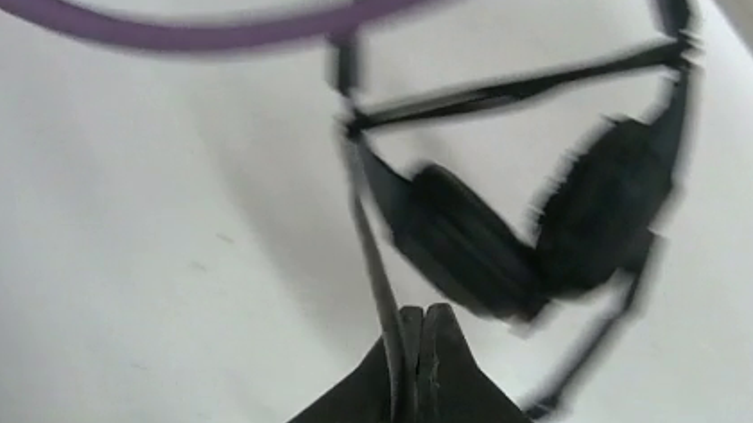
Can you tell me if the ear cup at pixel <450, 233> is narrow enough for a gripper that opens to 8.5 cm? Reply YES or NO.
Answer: YES
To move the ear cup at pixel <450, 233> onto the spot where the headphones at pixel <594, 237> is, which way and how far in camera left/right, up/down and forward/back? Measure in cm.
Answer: right 6.7, down 0.2 and back 0.2
